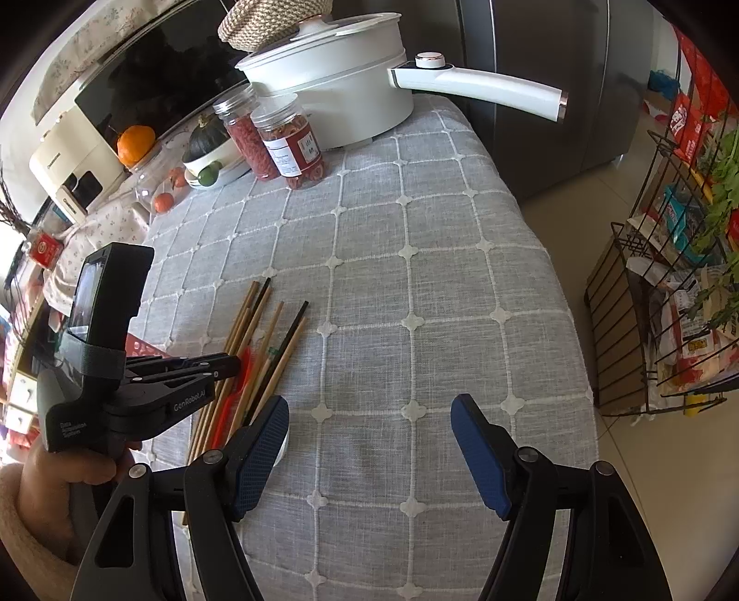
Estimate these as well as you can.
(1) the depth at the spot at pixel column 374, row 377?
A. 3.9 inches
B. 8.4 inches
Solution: B. 8.4 inches
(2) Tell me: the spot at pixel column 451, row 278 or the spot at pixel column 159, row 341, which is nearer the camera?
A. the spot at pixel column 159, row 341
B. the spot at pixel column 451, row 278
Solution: B. the spot at pixel column 451, row 278
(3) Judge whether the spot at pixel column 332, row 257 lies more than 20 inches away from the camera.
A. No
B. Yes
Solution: A. No
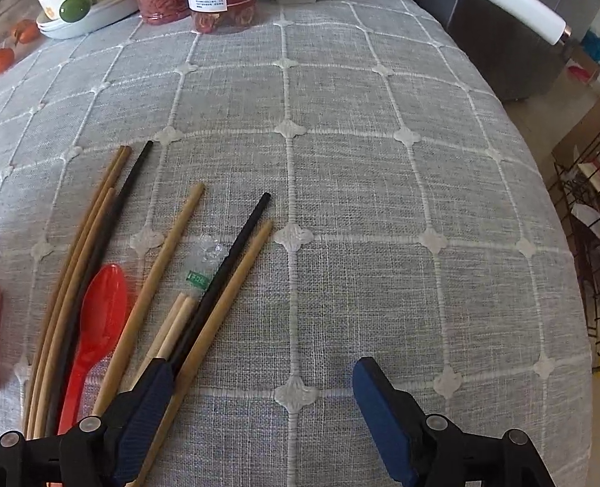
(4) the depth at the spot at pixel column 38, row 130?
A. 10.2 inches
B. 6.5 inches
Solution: B. 6.5 inches
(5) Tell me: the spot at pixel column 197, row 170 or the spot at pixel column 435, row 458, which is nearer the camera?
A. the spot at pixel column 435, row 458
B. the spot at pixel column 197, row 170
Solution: A. the spot at pixel column 435, row 458
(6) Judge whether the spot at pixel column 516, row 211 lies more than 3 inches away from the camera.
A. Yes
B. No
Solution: A. Yes
